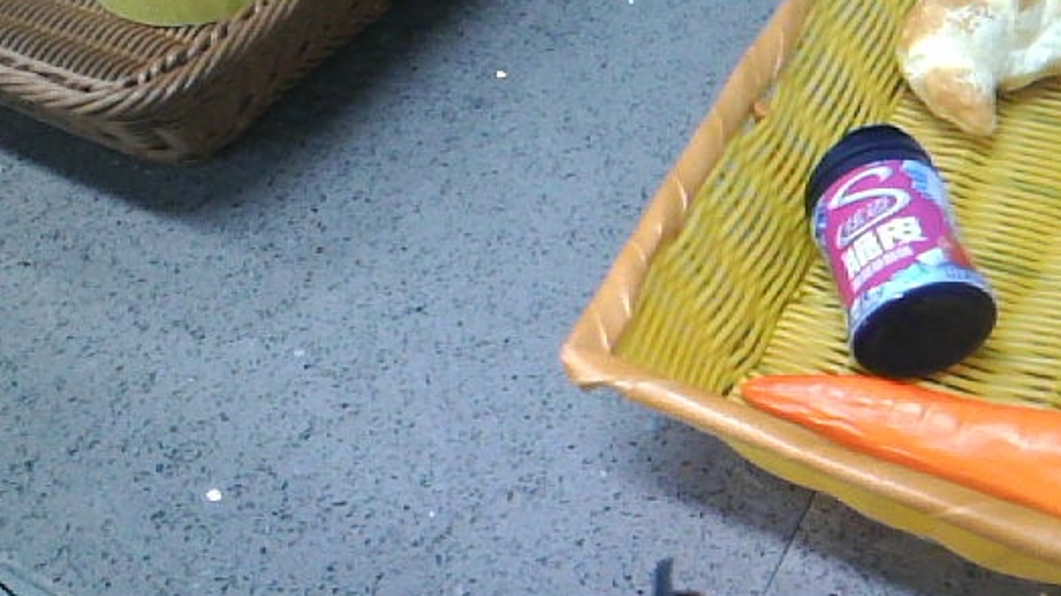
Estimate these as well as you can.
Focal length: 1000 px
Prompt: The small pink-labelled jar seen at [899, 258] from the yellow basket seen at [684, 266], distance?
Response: roughly 6.9 cm

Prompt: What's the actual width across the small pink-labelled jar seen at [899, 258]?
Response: roughly 4.1 cm

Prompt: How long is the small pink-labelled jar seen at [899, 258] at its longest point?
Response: roughly 8.7 cm

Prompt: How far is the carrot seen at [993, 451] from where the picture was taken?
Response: roughly 29.3 cm

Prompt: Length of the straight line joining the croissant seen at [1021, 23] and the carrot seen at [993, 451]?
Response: roughly 21.1 cm

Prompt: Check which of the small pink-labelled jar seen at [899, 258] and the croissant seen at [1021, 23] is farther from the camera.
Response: the croissant

